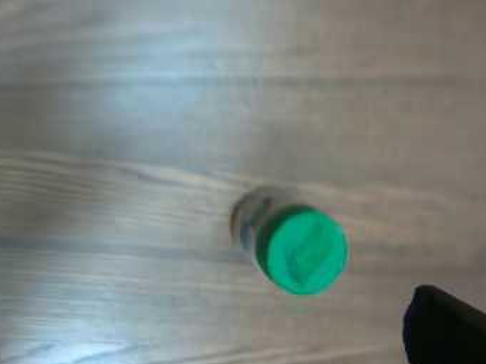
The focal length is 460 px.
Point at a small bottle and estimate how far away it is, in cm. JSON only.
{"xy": [289, 238], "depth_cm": 34.2}
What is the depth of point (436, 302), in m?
0.09
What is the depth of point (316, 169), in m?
0.43
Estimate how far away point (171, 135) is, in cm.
40.2
